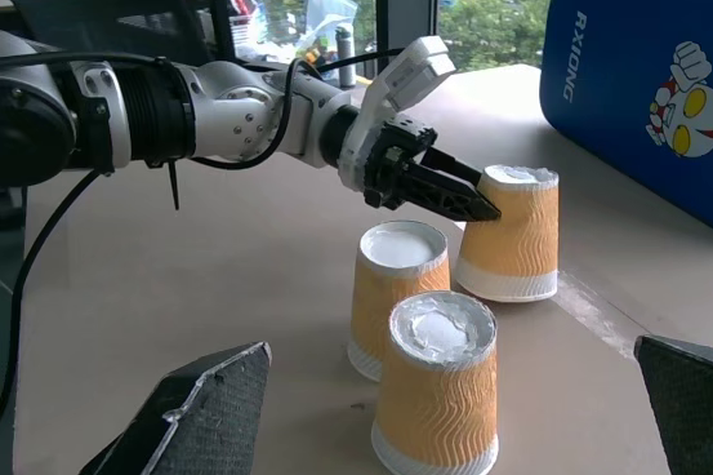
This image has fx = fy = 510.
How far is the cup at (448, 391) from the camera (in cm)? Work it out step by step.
True size ≈ 5.8 cm
Edges: (379, 391), (495, 391)
Size in pixels = 495 - 379 = 116 px
Distance = focal length × true size / size in pixels = 510 × 5.8 / 116 = 25.5 cm
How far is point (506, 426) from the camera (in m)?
0.29
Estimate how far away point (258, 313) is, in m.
0.37
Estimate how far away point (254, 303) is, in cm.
37.9
